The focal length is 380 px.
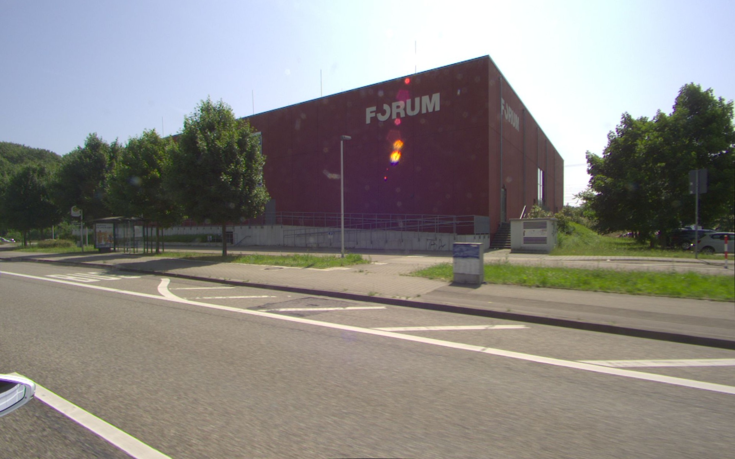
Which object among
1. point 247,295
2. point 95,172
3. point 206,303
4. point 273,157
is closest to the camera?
point 206,303

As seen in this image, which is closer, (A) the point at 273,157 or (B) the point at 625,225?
(B) the point at 625,225

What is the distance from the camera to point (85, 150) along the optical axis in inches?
1118

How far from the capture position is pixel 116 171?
28.3 meters

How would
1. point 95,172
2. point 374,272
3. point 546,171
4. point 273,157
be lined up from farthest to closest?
point 546,171 → point 273,157 → point 95,172 → point 374,272

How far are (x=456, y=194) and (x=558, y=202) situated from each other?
1466 inches

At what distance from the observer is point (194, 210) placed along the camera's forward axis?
1961 centimetres

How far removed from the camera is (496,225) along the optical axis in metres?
26.0

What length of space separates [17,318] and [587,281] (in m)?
12.3

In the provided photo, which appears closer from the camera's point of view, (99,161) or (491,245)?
(491,245)

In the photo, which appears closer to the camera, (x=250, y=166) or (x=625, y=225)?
(x=250, y=166)

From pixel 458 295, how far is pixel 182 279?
33.5ft

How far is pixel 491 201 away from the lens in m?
24.9

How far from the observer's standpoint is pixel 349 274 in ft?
42.6

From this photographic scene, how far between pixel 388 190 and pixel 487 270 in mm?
17435

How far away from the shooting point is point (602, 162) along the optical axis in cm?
2488

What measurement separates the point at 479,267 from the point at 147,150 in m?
22.3

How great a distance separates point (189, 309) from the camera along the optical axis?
26.2 ft

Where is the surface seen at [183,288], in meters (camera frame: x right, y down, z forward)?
(-5.62, 1.52, 11.46)

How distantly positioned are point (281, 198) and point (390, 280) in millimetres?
25382

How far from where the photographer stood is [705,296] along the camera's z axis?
7868 millimetres

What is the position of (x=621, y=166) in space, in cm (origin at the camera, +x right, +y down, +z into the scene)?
(1578, -420, 2334)

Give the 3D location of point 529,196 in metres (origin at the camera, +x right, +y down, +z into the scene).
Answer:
(15.47, -3.70, 36.03)
